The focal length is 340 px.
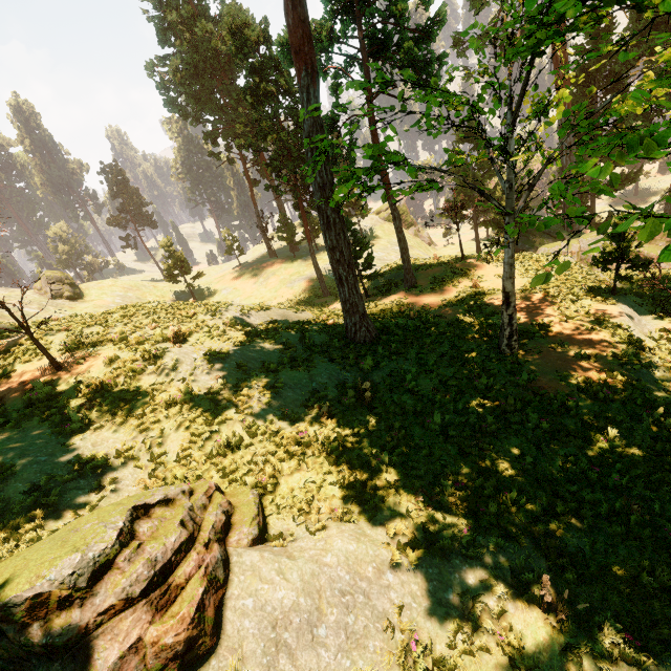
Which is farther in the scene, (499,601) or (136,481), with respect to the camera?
(136,481)

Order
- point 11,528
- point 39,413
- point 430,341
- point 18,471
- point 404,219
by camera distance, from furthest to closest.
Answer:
point 404,219 → point 430,341 → point 39,413 → point 18,471 → point 11,528

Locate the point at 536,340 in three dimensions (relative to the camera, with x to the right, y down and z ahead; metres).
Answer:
(7.63, 0.18, 12.75)

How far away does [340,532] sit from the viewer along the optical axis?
20.3ft

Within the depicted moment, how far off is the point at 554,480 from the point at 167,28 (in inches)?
2182

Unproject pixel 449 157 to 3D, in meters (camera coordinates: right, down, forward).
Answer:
(3.62, -5.66, 10.69)

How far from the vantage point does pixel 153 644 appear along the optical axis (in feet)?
13.4

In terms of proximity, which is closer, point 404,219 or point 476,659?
point 476,659

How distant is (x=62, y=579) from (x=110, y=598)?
59 cm

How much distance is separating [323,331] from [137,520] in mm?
10591

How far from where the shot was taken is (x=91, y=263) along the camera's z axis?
76000 millimetres

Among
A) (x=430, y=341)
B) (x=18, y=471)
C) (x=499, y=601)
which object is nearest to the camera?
(x=499, y=601)

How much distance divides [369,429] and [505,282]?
6.63 m

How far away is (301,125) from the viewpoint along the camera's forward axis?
3022 centimetres

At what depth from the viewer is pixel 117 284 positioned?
45.0m

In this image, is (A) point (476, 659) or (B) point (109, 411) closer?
(A) point (476, 659)

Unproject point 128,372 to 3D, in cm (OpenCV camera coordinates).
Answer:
(-646, 116, 1047)

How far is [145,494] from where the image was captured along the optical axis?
629 cm

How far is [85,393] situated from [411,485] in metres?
9.32

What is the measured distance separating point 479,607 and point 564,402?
6426 mm

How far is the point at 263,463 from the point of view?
26.1 ft

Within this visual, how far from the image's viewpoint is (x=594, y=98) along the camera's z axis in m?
33.8

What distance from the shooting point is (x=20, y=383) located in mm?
10750
